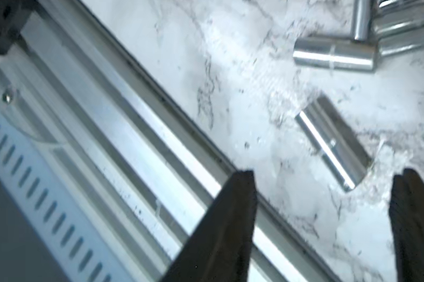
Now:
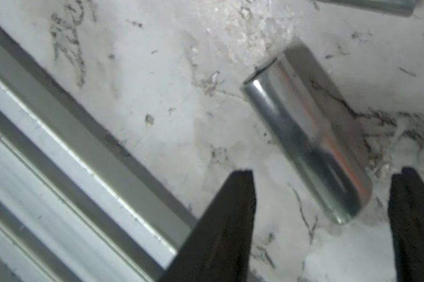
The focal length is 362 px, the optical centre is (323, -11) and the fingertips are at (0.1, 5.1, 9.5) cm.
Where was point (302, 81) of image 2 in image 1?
[327, 116]
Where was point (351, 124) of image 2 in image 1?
[355, 139]
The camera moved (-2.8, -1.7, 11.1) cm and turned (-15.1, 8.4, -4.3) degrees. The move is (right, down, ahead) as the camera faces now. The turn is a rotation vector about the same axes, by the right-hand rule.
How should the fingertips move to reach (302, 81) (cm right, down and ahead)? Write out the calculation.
Same point in image 1: (327, 116)
Lens distortion: small, but non-square pixels can throw off triangulation
Depth ~ 11.2 cm
Right of the camera ~ -0.7 cm
Down from the camera ~ 2.7 cm
From the fingertips = (right, down, depth) - fingertips = (-0.7, 2.7, 11.2) - (0.1, 5.1, 9.5) = (-0.8, -2.4, 1.7) cm
Is that point where the fingertips would close? no
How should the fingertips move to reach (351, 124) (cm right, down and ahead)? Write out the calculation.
Same point in image 1: (355, 139)
Lens distortion: small, but non-square pixels can throw off triangulation
Depth ~ 11.9 cm
Right of the camera ~ 0.9 cm
Down from the camera ~ 4.1 cm
From the fingertips = (right, down, depth) - fingertips = (0.9, 4.1, 11.9) - (0.1, 5.1, 9.5) = (0.8, -1.0, 2.4) cm
Is that point where the fingertips would close? no
